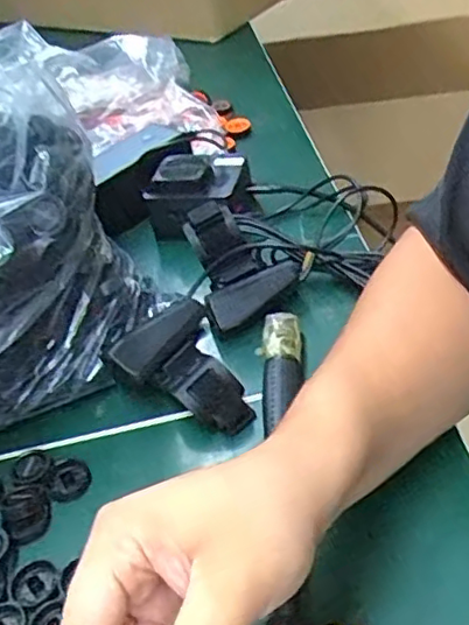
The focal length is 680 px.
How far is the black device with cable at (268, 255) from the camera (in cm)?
53.4
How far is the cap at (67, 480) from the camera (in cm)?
40.5
